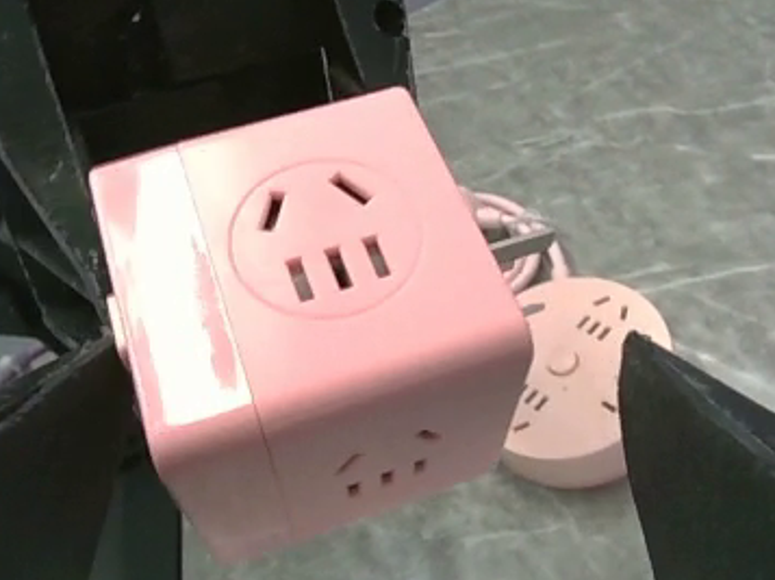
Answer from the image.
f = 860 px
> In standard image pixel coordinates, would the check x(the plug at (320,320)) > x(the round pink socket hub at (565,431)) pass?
no
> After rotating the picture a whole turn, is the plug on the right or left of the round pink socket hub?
left
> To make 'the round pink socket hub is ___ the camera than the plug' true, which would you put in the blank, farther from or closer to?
farther from
